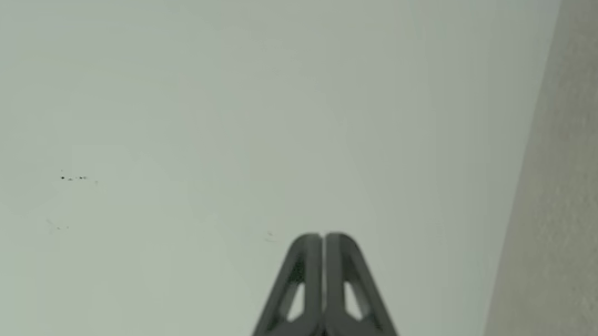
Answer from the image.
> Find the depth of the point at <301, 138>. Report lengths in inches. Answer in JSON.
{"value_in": 26.5}
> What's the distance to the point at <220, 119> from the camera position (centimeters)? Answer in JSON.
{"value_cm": 66.9}
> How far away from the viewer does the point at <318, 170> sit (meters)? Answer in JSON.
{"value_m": 0.691}
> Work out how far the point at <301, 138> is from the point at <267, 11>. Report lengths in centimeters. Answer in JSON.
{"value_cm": 15.3}
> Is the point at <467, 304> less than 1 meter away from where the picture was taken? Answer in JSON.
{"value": true}
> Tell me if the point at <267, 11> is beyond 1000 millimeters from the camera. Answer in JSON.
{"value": false}
